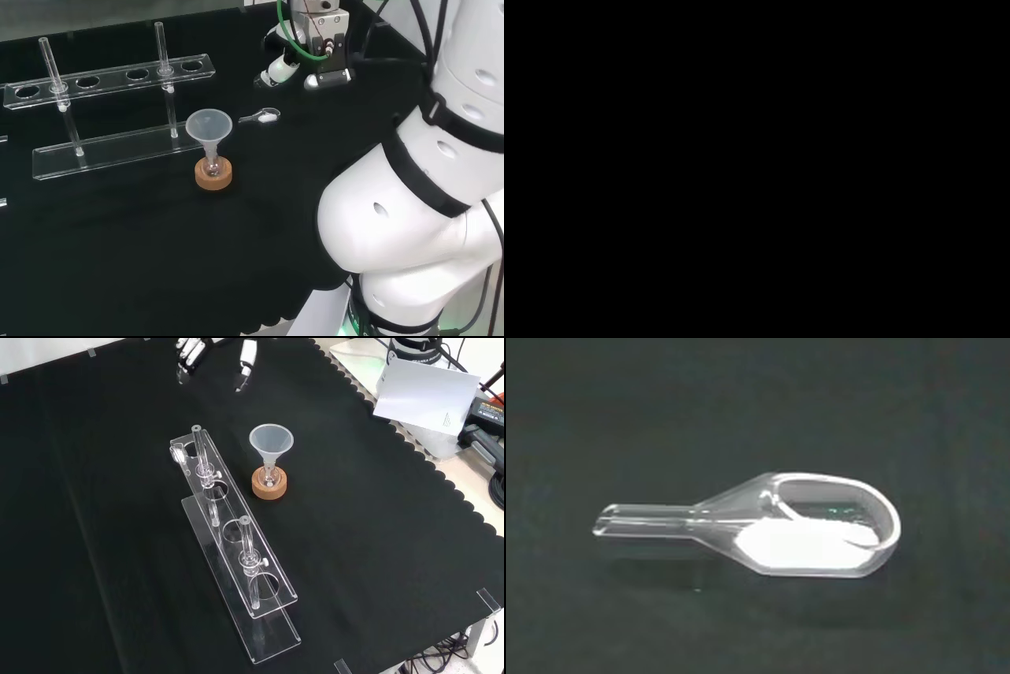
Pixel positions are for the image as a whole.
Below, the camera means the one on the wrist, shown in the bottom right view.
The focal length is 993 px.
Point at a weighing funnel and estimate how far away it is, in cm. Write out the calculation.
Location: (797, 532)
Edges: (598, 517), (899, 529)
Span in pixels = √((899 − 598)² + (529 − 517)²) = 301 px
Real span ≈ 10.7 cm
Distance = focal length × real span / span in pixels = 993 × 10.7 / 301 = 35.3 cm
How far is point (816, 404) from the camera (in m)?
0.41
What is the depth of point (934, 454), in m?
0.39
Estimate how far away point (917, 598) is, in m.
0.34
